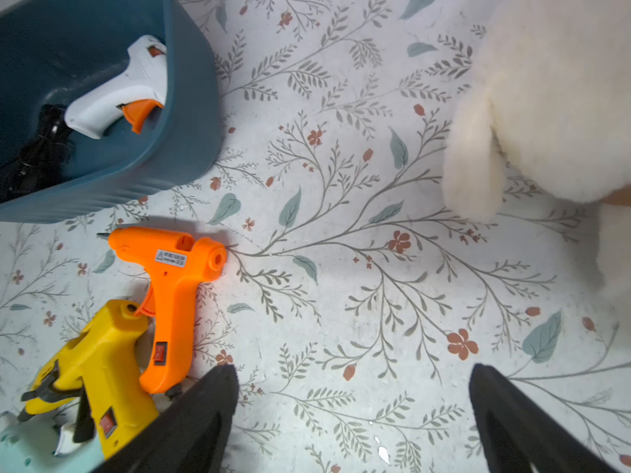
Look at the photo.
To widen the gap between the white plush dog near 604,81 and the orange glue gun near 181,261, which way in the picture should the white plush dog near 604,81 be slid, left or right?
Right
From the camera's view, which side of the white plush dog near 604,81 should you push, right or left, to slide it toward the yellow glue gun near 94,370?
Right
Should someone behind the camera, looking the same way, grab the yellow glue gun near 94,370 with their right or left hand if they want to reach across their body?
Right
